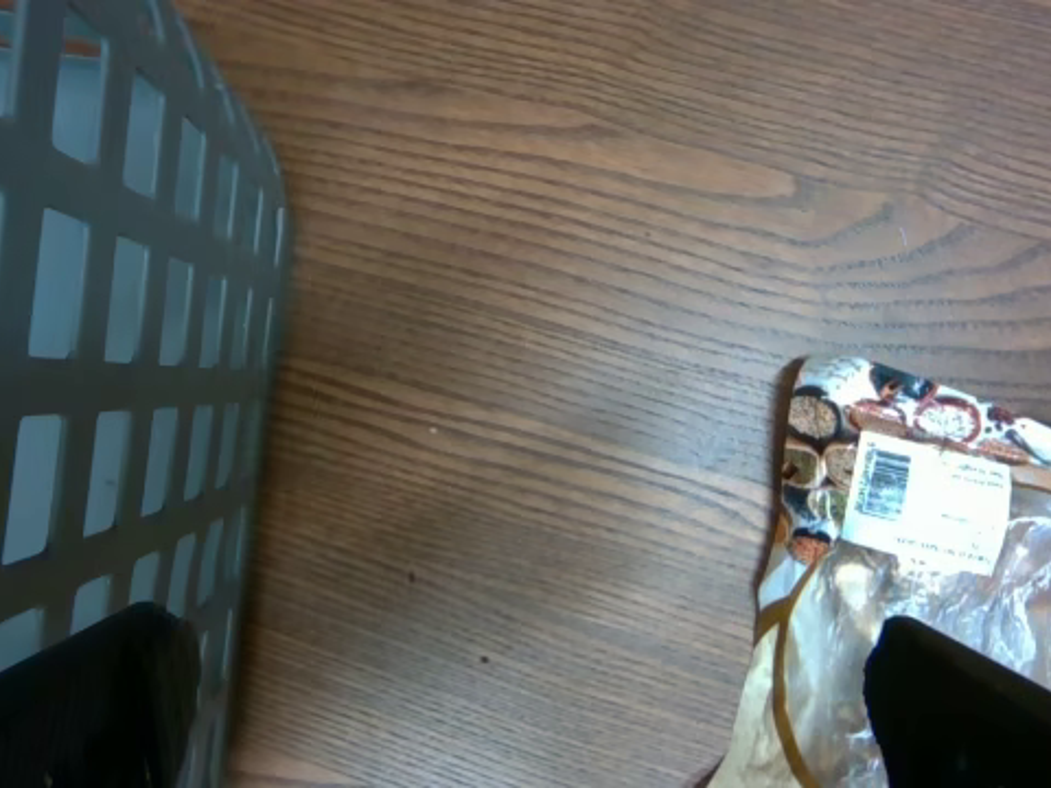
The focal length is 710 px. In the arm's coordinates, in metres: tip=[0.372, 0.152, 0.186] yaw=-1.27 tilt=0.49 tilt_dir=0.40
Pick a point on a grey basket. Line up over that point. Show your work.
Grey basket: at (55, 244)
Going straight down, the gripper lands at: (546, 493)
Error right in the image ≈ -0.088 m
Error up in the image ≈ 0.063 m
Image right, in the arm's axes = (cos(yaw), sin(yaw)) = (cos(-1.27), sin(-1.27)) = (0.296, -0.955)
Image up, in the arm's axes = (-sin(yaw), cos(yaw)) = (0.955, 0.296)
Move = error right * image right + error up * image up = -0.088 * (0.296, -0.955) + 0.063 * (0.955, 0.296) = (0.034, 0.103) m
Goal = tip + move = (0.372, 0.152) + (0.034, 0.103) = (0.406, 0.255) m
Distance to move = sqrt(0.034^2 + 0.103^2) = 0.108 m
Lined up to begin with (within 0.02 m)? 0.108 >= 0.02, so no
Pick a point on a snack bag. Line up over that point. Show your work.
Snack bag: at (990, 526)
Going straight down, the gripper lands at: (546, 493)
Error right in the image ≈ 0.154 m
Error up in the image ≈ -0.006 m
Image right, in the arm's axes = (cos(yaw), sin(yaw)) = (cos(-1.27), sin(-1.27)) = (0.296, -0.955)
Image up, in the arm's axes = (-sin(yaw), cos(yaw)) = (0.955, 0.296)
Move = error right * image right + error up * image up = 0.154 * (0.296, -0.955) + (-0.006) * (0.955, 0.296) = (0.040, -0.149) m
Goal = tip + move = (0.372, 0.152) + (0.040, -0.149) = (0.412, 0.003) m
Distance to move = sqrt(0.040^2 + (-0.149)^2) = 0.154 m
Lined up to begin with (within 0.02 m)? 0.154 >= 0.02, so no
